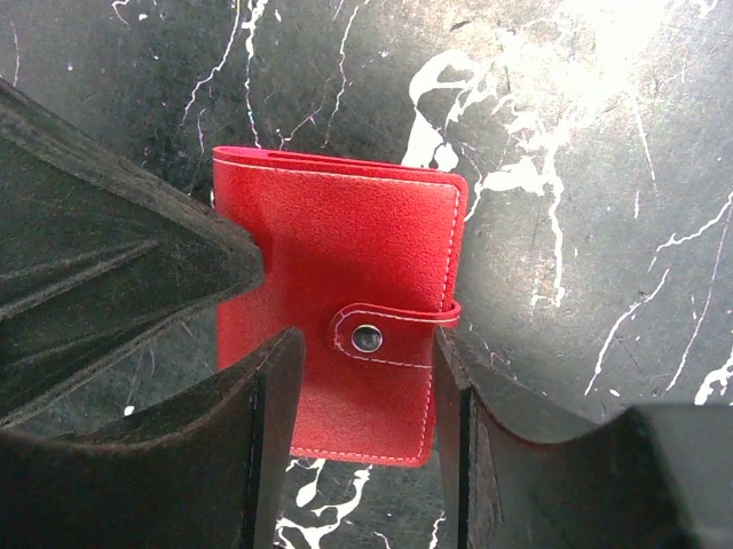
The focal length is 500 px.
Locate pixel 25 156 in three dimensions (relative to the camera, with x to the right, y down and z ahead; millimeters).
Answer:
(-63, -22, 94)

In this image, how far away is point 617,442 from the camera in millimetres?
36

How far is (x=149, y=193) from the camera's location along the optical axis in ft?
0.365

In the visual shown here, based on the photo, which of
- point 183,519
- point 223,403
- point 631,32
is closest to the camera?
point 183,519

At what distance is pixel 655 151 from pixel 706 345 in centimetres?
7.4

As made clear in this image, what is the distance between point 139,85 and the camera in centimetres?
15.9

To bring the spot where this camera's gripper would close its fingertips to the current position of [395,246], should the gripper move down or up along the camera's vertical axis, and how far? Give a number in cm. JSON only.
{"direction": "up", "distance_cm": 2.8}

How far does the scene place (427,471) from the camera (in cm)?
20.1

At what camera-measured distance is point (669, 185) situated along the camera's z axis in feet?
0.498

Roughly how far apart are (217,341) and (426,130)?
0.329 feet

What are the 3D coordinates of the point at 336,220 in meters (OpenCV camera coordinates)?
(-0.009, -0.016, 0.148)

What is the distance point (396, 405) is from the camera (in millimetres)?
166

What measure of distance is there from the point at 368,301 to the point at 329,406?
4.1 centimetres

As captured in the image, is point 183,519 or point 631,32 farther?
point 631,32

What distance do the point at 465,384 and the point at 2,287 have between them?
93 millimetres

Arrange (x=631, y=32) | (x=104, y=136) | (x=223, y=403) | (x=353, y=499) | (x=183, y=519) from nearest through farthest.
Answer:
(x=183, y=519) → (x=223, y=403) → (x=631, y=32) → (x=104, y=136) → (x=353, y=499)

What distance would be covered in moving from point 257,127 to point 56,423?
15.5 cm

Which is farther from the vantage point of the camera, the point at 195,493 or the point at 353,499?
the point at 353,499

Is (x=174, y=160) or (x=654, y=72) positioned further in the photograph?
(x=174, y=160)

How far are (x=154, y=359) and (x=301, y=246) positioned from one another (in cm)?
8.7

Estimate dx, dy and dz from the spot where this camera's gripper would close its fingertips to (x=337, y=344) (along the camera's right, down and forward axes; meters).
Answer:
(-0.009, 0.003, 0.009)

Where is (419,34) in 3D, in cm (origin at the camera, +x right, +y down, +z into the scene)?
(1.6, -7.0, 14.5)

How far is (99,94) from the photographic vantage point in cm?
16.2

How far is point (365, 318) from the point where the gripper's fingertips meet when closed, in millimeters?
8

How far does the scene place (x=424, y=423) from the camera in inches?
6.64

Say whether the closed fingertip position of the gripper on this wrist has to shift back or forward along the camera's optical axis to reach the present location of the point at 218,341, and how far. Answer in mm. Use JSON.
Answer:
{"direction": "forward", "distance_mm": 26}

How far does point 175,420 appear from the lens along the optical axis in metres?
0.079
